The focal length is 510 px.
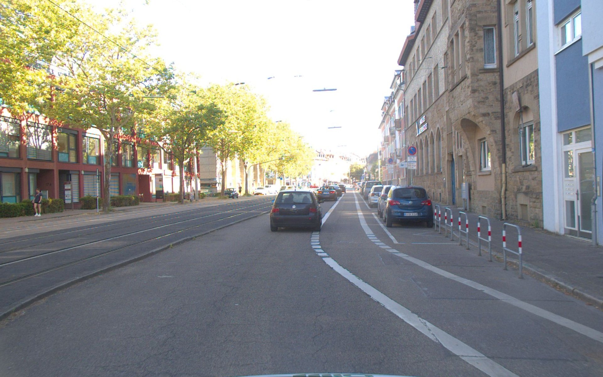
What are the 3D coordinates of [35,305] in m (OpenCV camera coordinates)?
(-3.48, 1.47, 6.53)

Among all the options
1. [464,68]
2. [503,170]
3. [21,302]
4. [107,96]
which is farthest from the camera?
[107,96]

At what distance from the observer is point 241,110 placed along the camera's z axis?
6602cm

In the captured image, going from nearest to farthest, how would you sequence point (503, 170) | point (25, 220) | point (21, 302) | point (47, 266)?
point (21, 302) → point (47, 266) → point (503, 170) → point (25, 220)

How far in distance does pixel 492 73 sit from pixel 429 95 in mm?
18172

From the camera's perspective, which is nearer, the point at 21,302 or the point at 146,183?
the point at 21,302

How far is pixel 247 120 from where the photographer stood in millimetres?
68744

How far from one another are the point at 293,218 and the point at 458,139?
14.7 metres

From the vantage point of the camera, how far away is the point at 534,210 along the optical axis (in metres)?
16.1

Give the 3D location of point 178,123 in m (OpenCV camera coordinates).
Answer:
(-12.52, -5.74, 49.46)

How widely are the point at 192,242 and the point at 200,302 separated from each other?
23.4ft

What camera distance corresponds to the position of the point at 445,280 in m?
8.15

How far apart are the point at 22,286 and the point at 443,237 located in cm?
1077

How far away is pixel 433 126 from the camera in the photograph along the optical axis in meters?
35.1

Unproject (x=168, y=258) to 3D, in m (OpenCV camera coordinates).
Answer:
(-2.97, 1.49, 10.89)

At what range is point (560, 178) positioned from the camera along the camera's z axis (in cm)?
1375

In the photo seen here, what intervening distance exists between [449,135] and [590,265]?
21727 millimetres

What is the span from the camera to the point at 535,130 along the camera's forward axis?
15759mm

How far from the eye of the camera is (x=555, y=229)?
14.3 meters

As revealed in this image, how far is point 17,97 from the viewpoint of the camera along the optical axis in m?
26.0

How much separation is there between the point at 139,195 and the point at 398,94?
99.7ft

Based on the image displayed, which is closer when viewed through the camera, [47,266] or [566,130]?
[47,266]

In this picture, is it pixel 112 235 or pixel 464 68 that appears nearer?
pixel 112 235
